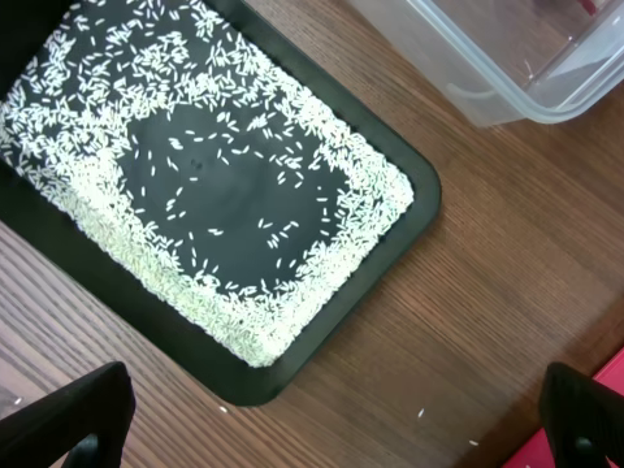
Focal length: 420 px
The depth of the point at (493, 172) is 10.6in.
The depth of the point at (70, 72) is 11.1in.
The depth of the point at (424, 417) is 11.5in.
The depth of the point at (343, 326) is 11.4in.
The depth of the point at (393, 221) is 10.8in.
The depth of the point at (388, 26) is 10.2in.
